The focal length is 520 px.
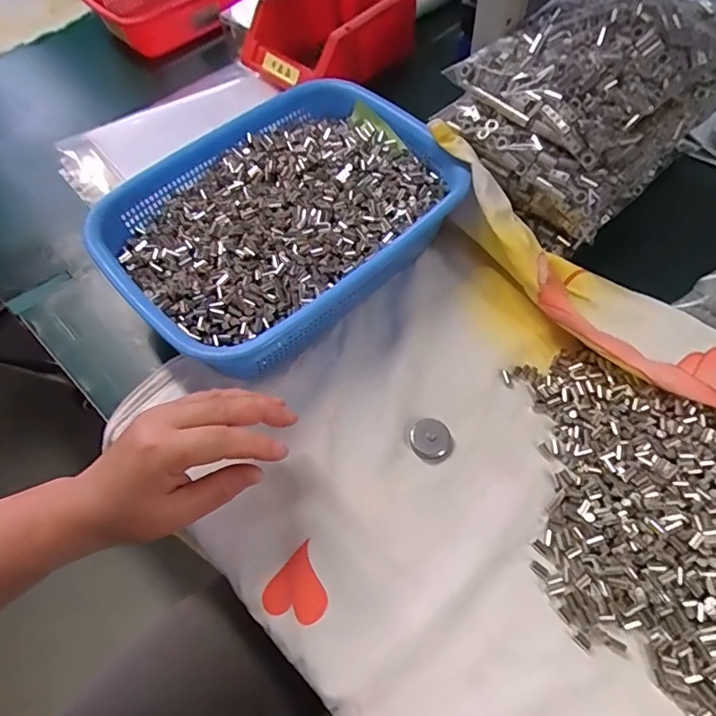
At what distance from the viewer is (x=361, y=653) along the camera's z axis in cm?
32.3

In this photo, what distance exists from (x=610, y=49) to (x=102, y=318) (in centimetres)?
46.3

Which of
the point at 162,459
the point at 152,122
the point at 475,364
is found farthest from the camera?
the point at 152,122

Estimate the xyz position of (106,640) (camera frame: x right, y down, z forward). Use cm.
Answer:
(-33.8, 37.9, 70.3)

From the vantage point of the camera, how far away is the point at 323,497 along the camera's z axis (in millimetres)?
370

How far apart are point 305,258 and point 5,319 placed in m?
1.043

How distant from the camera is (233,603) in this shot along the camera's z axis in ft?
1.650

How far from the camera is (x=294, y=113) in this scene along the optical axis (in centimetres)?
49.3

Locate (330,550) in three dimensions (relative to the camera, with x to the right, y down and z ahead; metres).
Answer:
(-0.018, 0.129, 0.352)

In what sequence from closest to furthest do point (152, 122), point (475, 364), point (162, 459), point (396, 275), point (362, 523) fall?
point (162, 459)
point (362, 523)
point (475, 364)
point (396, 275)
point (152, 122)

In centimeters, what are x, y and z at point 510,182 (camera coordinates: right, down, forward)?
(12.7, -14.6, 43.6)

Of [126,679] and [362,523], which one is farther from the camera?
[126,679]

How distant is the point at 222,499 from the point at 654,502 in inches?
11.05

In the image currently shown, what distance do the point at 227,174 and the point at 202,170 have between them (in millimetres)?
28

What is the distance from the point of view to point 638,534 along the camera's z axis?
34.2 cm

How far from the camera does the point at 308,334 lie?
40.9cm

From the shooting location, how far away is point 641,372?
1.260 feet

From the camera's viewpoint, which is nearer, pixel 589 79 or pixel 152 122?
pixel 589 79

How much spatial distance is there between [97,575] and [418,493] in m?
0.562

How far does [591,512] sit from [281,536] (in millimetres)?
212

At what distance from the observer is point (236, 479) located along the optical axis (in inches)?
12.03

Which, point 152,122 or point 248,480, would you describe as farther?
point 152,122

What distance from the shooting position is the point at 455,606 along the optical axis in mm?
335
